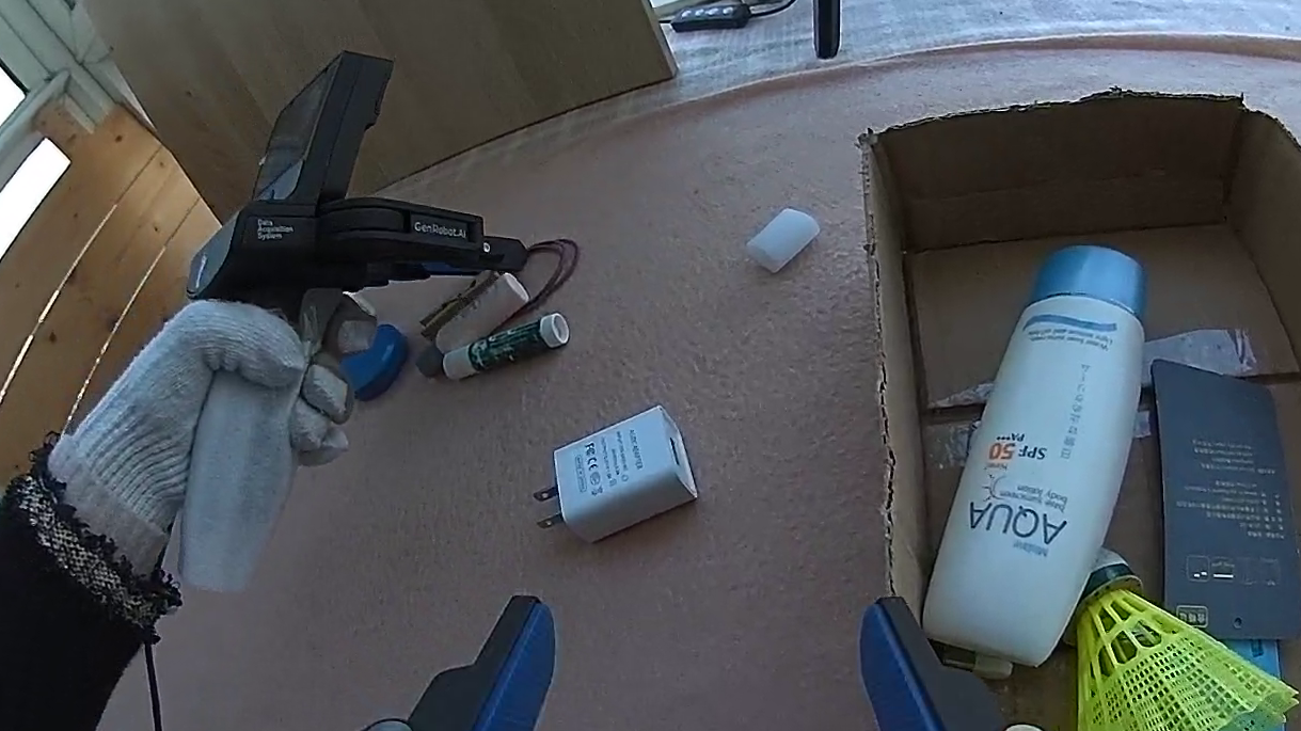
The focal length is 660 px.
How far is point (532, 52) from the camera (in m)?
0.41
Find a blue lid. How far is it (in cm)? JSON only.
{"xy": [377, 367], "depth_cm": 35.2}
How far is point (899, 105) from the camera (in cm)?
31.6
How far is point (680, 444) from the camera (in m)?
0.25
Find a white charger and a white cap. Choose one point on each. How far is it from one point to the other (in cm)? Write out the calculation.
White charger: pixel (620, 474), depth ≈ 23.5 cm
White cap: pixel (782, 239), depth ≈ 28.0 cm
Offset in the image plane ≈ 12.0 cm
Depth offset = 28.0 - 23.5 = 4.5 cm
Distance = √(offset in the image plane² + depth offset²) = √(12.0² + 4.5²) = 12.8 cm
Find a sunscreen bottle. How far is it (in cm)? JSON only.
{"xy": [1033, 447], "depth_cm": 16.4}
